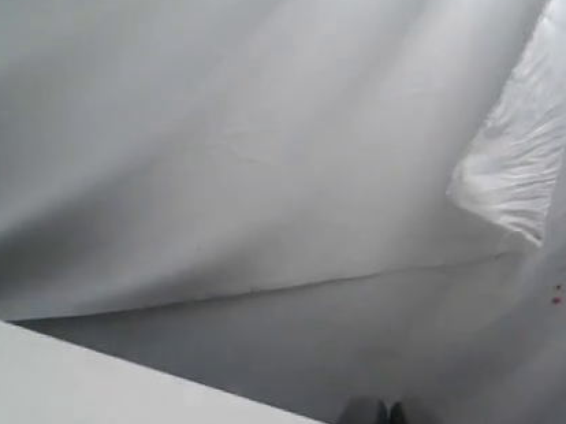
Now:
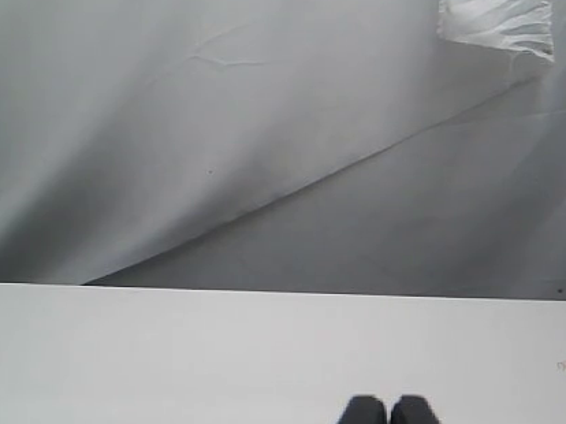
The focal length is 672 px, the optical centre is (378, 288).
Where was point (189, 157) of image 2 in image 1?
[181, 231]
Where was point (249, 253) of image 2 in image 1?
[210, 334]
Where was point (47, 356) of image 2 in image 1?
out of view
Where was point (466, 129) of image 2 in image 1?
[448, 280]
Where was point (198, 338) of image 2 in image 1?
[142, 423]
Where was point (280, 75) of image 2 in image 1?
[291, 184]
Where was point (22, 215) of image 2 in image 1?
out of view
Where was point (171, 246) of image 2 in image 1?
[136, 307]
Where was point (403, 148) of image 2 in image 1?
[386, 280]
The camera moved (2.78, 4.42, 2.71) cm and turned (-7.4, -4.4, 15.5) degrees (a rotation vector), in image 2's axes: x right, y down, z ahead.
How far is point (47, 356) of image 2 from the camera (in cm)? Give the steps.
Same point in image 1: out of view, so can't triangulate
Depth ~ 62.0 cm
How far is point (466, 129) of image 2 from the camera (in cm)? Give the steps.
Same point in image 1: (448, 280)
Lens distortion: small
With the camera's turn undone = (448, 280) rotated by (7.4, 4.4, -15.5) degrees = (485, 167)
Disparity in y = 167 - 129 = 38 px
Pixels from centre = 167 - 288 = -121 px
Depth = (focal length * move down - pixels from centre * move ahead) / disparity = (672 * 4.42 - (-121) * 2.71) / 38 = (2970.24 - (-327.91)) / 38 = 3298.15 / 38 = 86.8 cm
